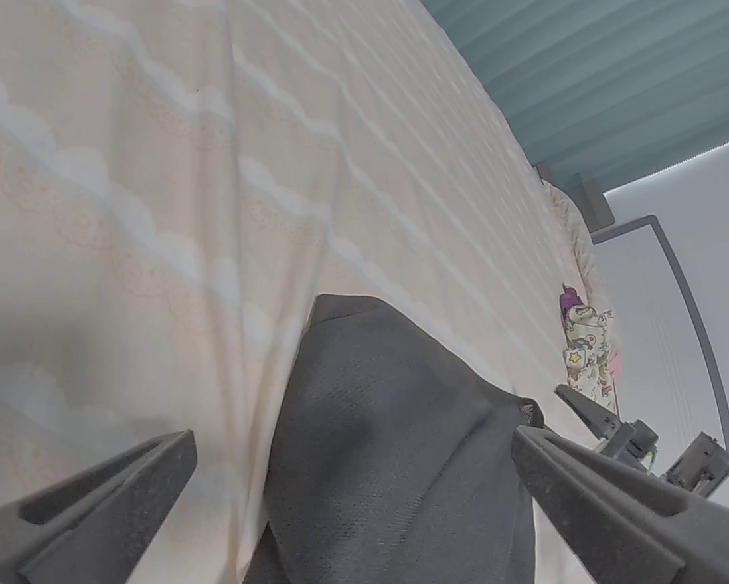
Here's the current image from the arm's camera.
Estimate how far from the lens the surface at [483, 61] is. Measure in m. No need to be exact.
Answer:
1.28
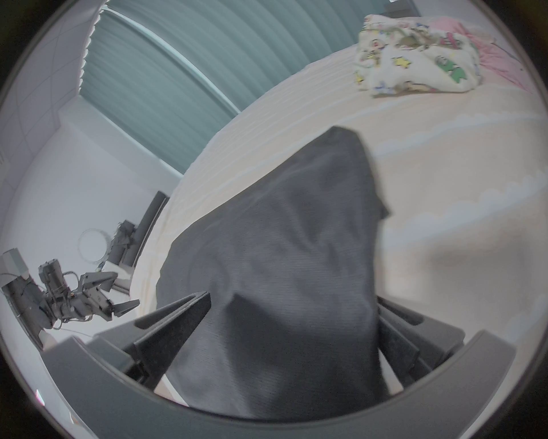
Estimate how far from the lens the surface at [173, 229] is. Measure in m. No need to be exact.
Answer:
0.41
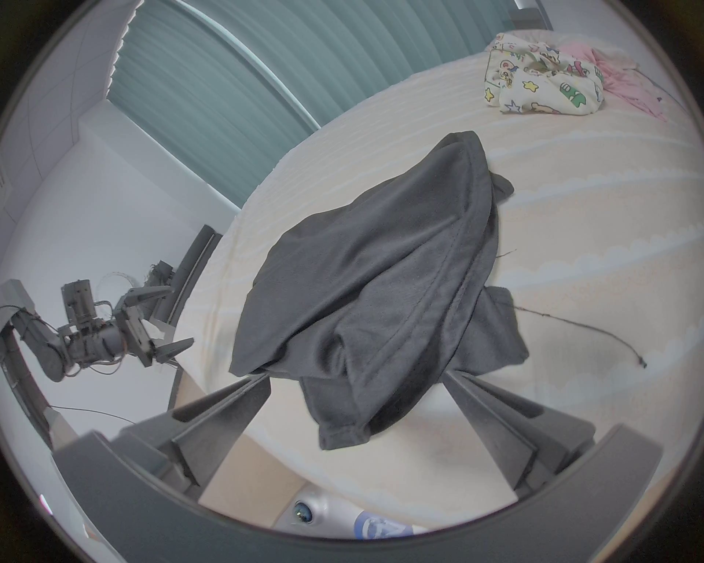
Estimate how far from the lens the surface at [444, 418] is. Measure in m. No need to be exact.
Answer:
0.09
